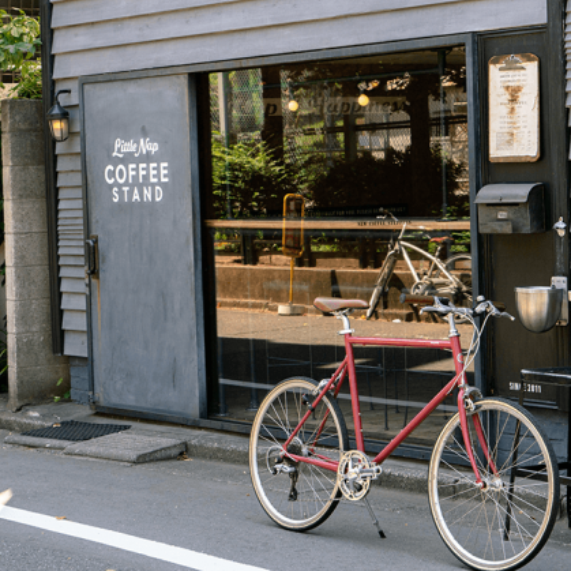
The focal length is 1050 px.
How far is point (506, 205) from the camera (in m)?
5.770
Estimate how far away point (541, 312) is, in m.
5.535
